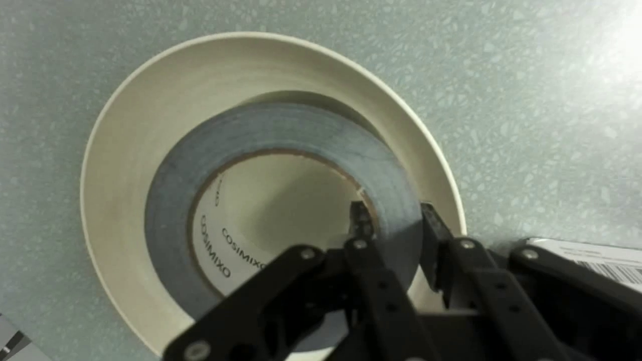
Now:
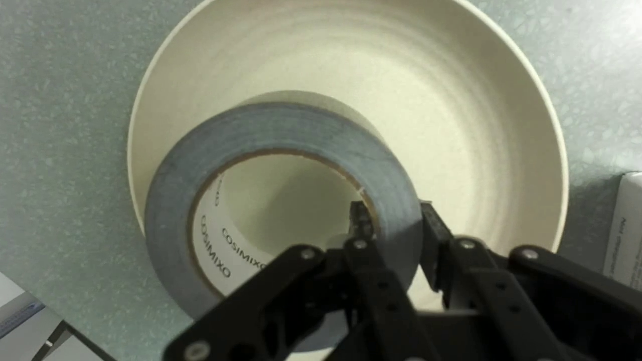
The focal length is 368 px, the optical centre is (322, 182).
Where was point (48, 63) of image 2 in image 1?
[19, 91]
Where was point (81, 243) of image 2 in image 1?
[40, 258]
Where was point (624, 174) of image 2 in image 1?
[528, 239]
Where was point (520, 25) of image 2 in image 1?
[439, 99]
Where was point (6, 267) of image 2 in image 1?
out of view
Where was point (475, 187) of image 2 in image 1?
hidden
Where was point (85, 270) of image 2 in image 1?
[42, 284]
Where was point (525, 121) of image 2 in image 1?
[436, 187]
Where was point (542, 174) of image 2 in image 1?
hidden
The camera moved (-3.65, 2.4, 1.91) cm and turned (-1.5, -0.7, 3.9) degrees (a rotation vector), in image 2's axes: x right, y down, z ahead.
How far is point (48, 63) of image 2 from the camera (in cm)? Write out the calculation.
Match in image 1: (19, 91)
Lens distortion: small
Without the rotation = (19, 91) rotated by (1.5, 0.7, -3.9) degrees = (19, 102)
Shift in y = 102 - 63 = 39 px
Pixels from centre = 102 - 182 = -80 px
Depth = (focal length * move down - pixels from centre * move ahead) / shift = (368 * 2.4 - (-80) * 1.91) / 39 = (883.2 - (-152.8)) / 39 = 1036 / 39 = 26.6 cm
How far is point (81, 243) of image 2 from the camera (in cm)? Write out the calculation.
Match in image 1: (40, 258)
Lens distortion: small
Without the rotation = (40, 258) rotated by (1.5, 0.7, -3.9) degrees = (54, 266)
Shift in x = 54 - 81 = -27 px
Pixels from centre = 54 - 322 = -268 px
Depth = (focal length * move right - pixels from centre * move ahead) / shift = (368 * (-3.65) - (-268) * 1.91) / (-27) = (-1343.2 - (-511.88)) / (-27) = -831.32 / (-27) = 30.8 cm
